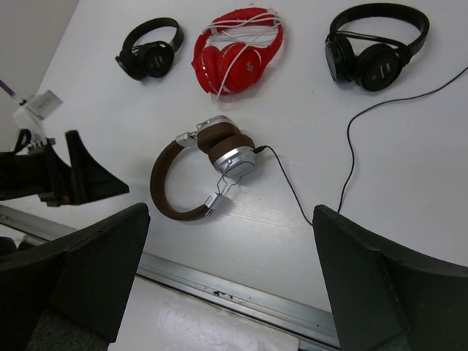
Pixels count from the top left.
1. Which is horizontally closer to the right edge of the image, the headphones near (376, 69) or the brown headband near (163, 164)?
The headphones.
2. If the image is covered over from the bottom upward, is the headphones hidden before the brown headband?
No.
3. If a laser pointer held at the brown headband put its dot on the headphones, in which direction across the image was it shining, right or left?
Right.
